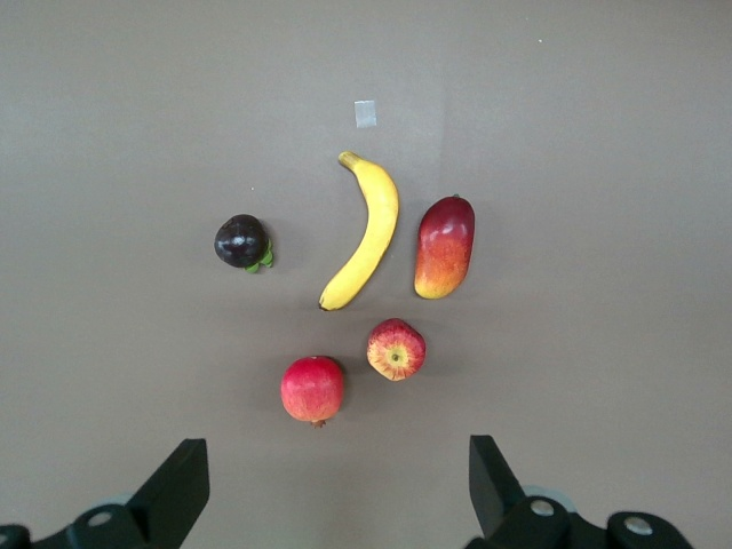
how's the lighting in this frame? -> Soft and fairly even, faint shadows
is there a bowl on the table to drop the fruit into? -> No, there's no bowl in view.
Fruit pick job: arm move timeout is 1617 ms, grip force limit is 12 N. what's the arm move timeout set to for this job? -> The arm move timeout is 1617 ms.
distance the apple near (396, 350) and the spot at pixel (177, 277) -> 29.1 centimeters
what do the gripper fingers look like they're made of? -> Black plastic, by the look of it
